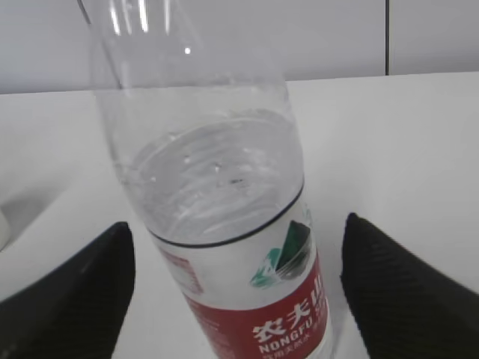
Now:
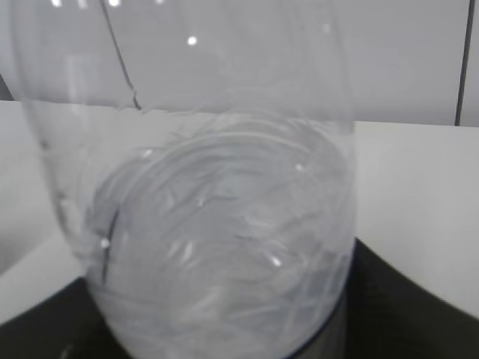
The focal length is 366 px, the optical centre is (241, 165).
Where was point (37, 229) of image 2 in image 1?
[58, 192]
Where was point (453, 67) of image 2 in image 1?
[381, 30]
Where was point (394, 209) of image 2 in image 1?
[342, 142]
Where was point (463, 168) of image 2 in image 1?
[391, 108]
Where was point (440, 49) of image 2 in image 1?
[370, 17]
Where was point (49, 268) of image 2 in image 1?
[79, 217]
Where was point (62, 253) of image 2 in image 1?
[86, 205]
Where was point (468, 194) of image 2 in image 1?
[393, 125]
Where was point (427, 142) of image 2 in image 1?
[365, 92]
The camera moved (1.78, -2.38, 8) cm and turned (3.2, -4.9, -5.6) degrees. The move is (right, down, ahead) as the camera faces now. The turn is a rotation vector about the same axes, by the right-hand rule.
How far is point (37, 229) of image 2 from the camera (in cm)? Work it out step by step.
Same point in image 1: (58, 192)
Lens distortion: small
Without the rotation = (58, 192) rotated by (-3.2, 4.9, 5.6) degrees = (92, 195)
Parallax in x = 92 - 37 = 55 px
Pixels from centre = 92 - 241 = -149 px
Depth = (focal length * move right - pixels from centre * move ahead) / parallax = (366 * 1.78 - (-149) * 8) / 55 = (651.48 - (-1192)) / 55 = 1843.48 / 55 = 33.5 cm
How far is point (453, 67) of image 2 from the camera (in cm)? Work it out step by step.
Same point in image 1: (381, 30)
Lens distortion: small
Without the rotation = (381, 30) rotated by (-3.2, 4.9, 5.6) degrees = (427, 64)
Parallax in x = 427 - 453 = -26 px
Pixels from centre = 427 - 241 = 186 px
Depth = (focal length * move right - pixels from centre * move ahead) / parallax = (366 * 1.78 - 186 * 8) / (-26) = (651.48 - 1488) / (-26) = -836.52 / (-26) = 32.2 cm
